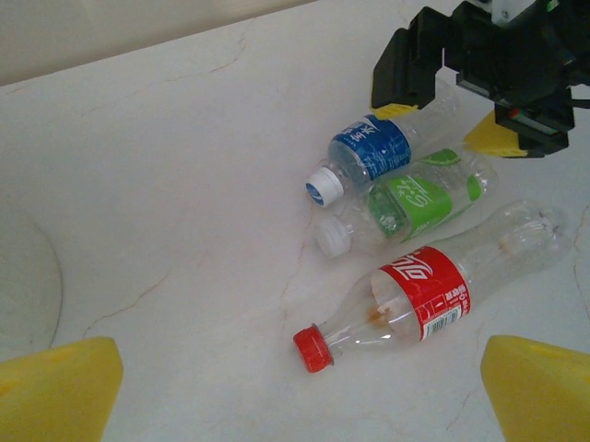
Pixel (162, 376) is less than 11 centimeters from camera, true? No
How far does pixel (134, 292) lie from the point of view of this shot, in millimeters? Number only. 301
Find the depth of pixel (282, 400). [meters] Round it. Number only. 0.27
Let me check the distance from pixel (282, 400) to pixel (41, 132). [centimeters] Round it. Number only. 35
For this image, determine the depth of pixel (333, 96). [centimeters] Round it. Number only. 41
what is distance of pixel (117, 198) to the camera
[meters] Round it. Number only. 0.34
